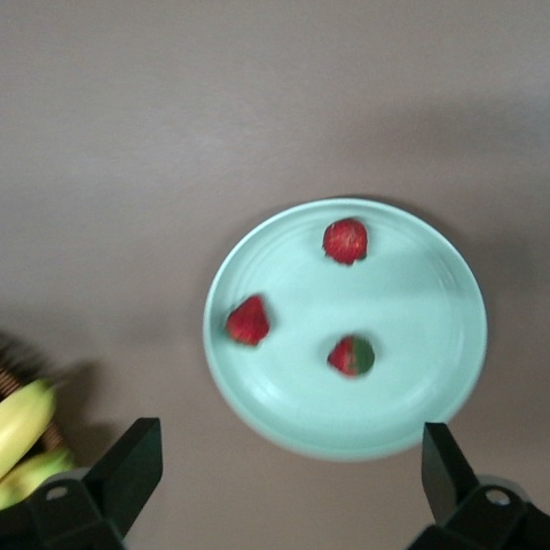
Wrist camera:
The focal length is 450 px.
| sideways and up-down end effector shift to the strawberry at (x=346, y=237) | Right 2.7 centimetres and up 7.8 centimetres. |
| side shift to align with the plate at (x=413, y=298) | Right 7.7 centimetres. |
| jaw tips to the strawberry at (x=346, y=237) forward along the approach axis | 14.4 centimetres. |
| the plate offset from the gripper tips along pointing direction | 16.4 centimetres. |
